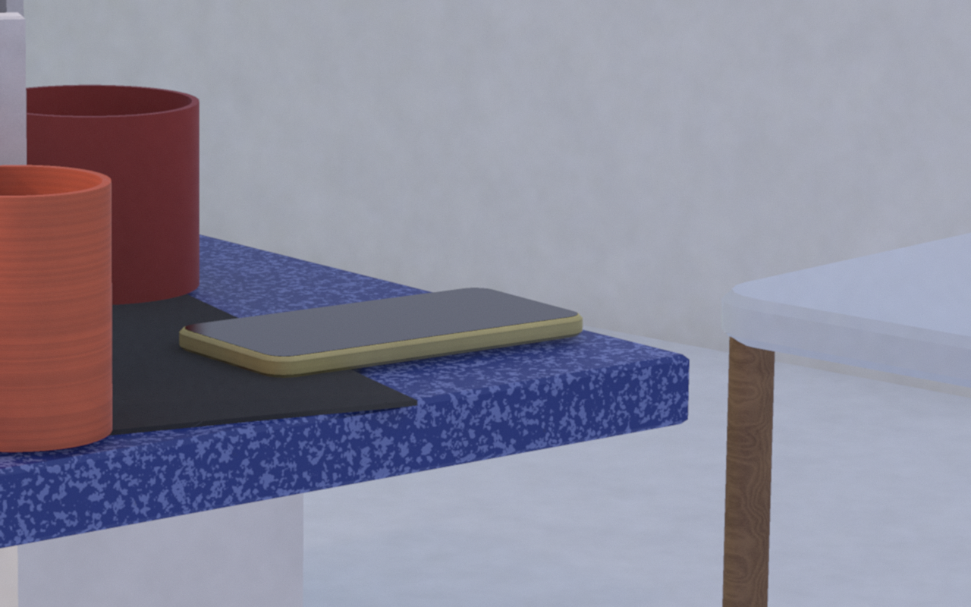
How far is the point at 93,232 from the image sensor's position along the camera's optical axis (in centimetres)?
142.4

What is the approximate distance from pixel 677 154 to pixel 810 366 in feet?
0.933

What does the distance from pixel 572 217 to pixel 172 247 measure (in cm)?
298.3

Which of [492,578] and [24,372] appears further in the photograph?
[492,578]

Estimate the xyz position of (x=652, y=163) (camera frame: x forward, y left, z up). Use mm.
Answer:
(4573, -185, 156)

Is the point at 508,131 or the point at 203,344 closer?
the point at 203,344

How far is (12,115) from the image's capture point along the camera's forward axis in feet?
4.846

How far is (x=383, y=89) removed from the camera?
15.841ft

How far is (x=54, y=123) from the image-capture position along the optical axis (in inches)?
65.39

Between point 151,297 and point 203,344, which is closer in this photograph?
point 203,344

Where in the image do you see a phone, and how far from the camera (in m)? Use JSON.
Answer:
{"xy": [378, 331], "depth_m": 1.590}

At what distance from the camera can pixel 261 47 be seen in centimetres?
495.2

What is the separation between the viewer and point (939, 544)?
3730mm

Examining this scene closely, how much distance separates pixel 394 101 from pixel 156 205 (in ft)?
10.328

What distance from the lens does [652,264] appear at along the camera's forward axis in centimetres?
459.4

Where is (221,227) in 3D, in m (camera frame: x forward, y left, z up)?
(5.040, 0.323, 0.093)

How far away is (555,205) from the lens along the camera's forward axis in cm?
467.6

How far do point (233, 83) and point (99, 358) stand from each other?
357.2 centimetres
